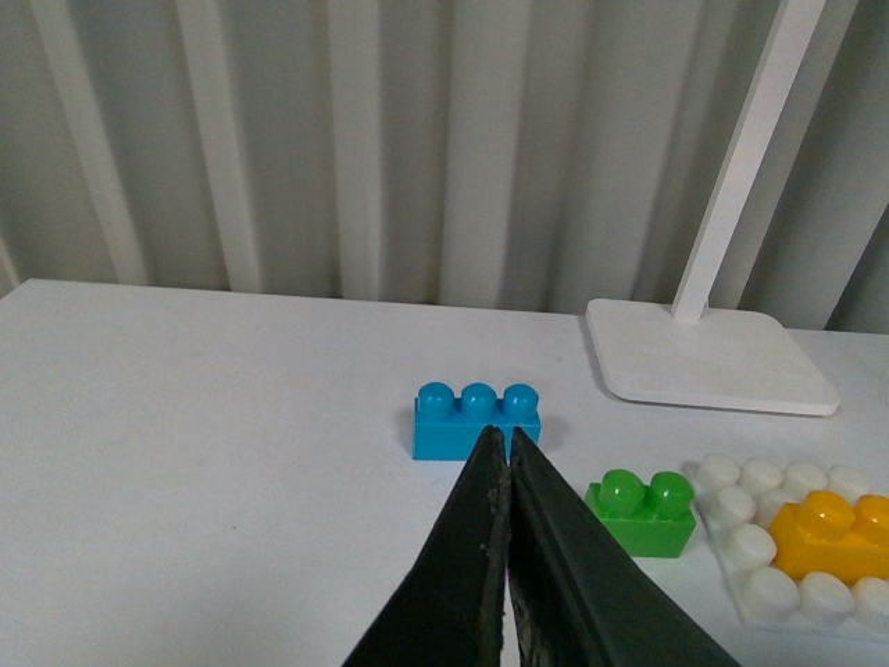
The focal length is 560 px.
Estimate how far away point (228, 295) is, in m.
0.65
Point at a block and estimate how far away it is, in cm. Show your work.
Location: (449, 423)
Edge pixels: (414, 421), (539, 421)
Span in the image = 539 − 414 = 125 px
Physical span ≈ 9.6 cm
Depth = focal length × physical span / span in the image = 560 × 9.6 / 125 = 43.0 cm
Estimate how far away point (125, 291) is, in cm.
63.8
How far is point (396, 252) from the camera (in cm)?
67.2
